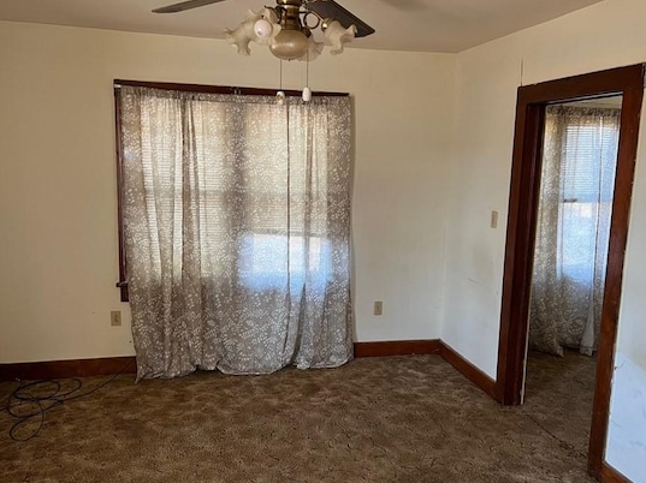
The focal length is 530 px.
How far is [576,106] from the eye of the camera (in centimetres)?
410

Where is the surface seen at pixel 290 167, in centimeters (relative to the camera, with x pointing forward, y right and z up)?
(370, -23, 51)

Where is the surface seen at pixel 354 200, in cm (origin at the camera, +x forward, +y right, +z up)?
(392, 23, 30)

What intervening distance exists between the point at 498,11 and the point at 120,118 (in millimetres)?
2333

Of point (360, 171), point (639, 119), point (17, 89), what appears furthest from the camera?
point (360, 171)

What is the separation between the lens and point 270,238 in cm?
374

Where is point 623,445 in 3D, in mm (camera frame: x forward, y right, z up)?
(2431, 1378, -935)

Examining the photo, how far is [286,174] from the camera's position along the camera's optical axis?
146 inches

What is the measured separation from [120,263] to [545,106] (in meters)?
2.85

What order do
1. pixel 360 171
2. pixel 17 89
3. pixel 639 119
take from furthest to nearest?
1. pixel 360 171
2. pixel 17 89
3. pixel 639 119

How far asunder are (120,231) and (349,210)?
1575mm

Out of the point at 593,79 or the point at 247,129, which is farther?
the point at 247,129

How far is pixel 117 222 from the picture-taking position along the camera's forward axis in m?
3.56

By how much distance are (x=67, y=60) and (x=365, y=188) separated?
213cm

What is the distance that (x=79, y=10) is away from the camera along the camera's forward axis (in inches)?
115

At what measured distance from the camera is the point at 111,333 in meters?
3.66

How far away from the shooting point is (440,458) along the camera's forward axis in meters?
2.73

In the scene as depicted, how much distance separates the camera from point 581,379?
380 cm

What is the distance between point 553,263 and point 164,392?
3109 mm

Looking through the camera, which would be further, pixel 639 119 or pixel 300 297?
pixel 300 297

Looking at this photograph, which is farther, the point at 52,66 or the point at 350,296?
the point at 350,296

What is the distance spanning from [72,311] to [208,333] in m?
0.91

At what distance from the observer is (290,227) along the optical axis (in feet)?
12.3
